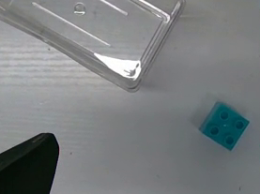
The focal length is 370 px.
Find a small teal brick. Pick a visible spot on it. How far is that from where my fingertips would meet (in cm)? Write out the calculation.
Where the fingertips would meet: pixel (153, 144), depth ≈ 14.9 cm
Small teal brick: pixel (224, 124), depth ≈ 32.3 cm
Ahead = object depth - fingertip depth = 32.3 - 14.9 = 17.4 cm
Right of the fingertips ≈ 5.5 cm
Down from the fingertips ≈ 0.2 cm
Total distance = √(ahead² + right² + down²) = √(17.4² + 5.5² + 0.2²) = 18.2 cm
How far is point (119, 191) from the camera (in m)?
0.34
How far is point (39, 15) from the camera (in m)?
0.32
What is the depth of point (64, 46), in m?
0.33
